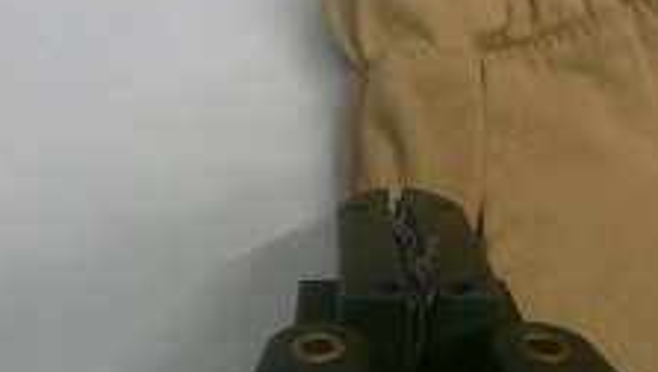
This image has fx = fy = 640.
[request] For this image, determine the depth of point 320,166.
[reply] 124 mm
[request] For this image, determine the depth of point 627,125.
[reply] 123 mm
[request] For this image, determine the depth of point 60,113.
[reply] 130 mm
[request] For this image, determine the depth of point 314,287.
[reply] 88 mm
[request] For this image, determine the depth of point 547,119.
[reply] 121 mm
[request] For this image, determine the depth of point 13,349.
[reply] 106 mm
